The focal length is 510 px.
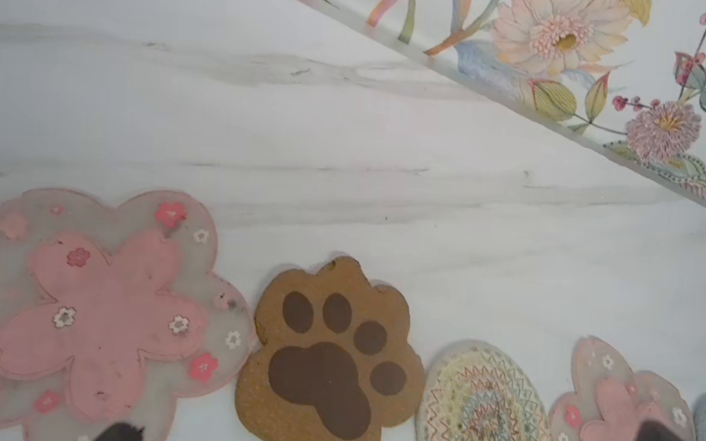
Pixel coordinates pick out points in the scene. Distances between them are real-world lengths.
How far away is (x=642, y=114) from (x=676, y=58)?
2.93 inches

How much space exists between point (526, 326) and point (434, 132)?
178mm

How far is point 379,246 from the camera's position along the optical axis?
0.383 metres

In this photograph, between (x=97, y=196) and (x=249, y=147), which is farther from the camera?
(x=249, y=147)

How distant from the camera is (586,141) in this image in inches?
23.59

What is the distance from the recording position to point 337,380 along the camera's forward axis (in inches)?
12.62

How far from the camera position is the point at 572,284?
1.454 ft

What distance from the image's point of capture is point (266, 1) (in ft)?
1.499

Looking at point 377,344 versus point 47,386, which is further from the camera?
point 377,344

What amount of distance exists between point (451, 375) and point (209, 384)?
157 mm

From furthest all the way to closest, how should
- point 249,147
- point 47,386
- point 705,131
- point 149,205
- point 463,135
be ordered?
point 705,131 > point 463,135 > point 249,147 > point 149,205 > point 47,386

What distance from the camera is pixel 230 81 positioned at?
0.399m

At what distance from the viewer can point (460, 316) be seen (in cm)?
38.2

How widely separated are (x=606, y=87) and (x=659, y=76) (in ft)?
0.184

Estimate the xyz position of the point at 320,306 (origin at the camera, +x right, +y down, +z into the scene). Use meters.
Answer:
(-0.019, 0.050, 0.338)

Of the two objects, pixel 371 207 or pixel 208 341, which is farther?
pixel 371 207

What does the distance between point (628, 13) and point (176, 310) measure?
1.581 feet

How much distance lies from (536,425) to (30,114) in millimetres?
383

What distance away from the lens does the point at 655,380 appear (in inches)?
16.83

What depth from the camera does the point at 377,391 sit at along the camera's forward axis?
327 mm

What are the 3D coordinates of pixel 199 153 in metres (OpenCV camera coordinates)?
(-0.106, -0.045, 0.359)

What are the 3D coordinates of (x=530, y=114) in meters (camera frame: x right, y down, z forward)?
(0.208, -0.117, 0.569)

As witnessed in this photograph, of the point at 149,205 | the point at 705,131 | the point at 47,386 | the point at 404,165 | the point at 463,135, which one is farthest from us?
the point at 705,131
